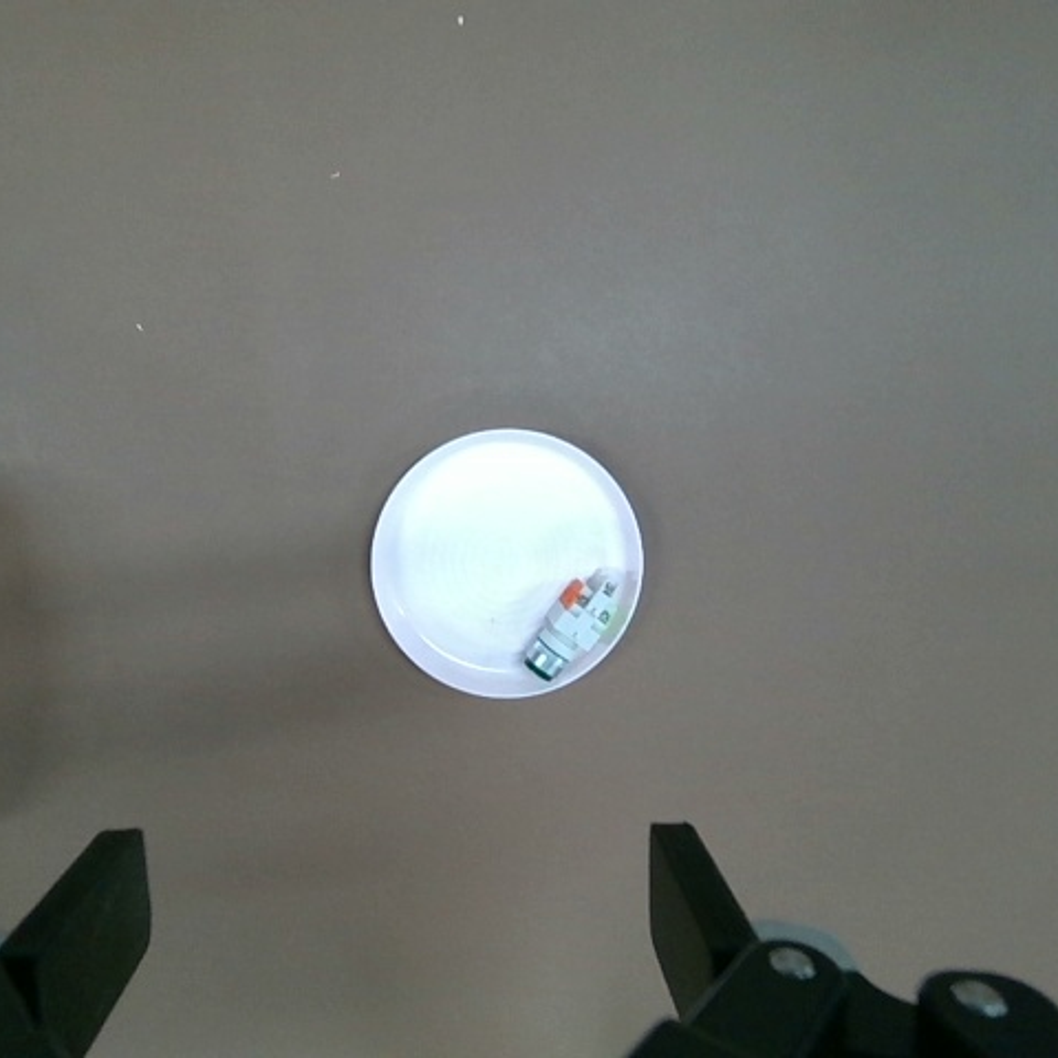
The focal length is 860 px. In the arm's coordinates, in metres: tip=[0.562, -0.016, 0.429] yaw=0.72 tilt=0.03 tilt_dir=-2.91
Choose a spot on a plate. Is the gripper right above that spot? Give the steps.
Plate: at (505, 516)
Spot straight below the gripper: (448, 554)
Error right in the picture ≈ 0.041 m
Error up in the picture ≈ 0.025 m
Picture right, in the arm's axes = (cos(yaw), sin(yaw)) = (cos(0.72), sin(0.72)) = (0.752, 0.659)
Picture up, in the arm's axes = (-sin(yaw), cos(yaw)) = (-0.659, 0.752)
Move = error right * picture right + error up * picture up = 0.041 * (0.752, 0.659) + 0.025 * (-0.659, 0.752) = (0.014, 0.046) m
Target = tip + move = (0.562, -0.016) + (0.014, 0.046) = (0.576, 0.030) m
Distance to move = sqrt(0.014^2 + 0.046^2) = 0.048 m
Lined up (within 0.02 m)? 0.048 >= 0.02, so no
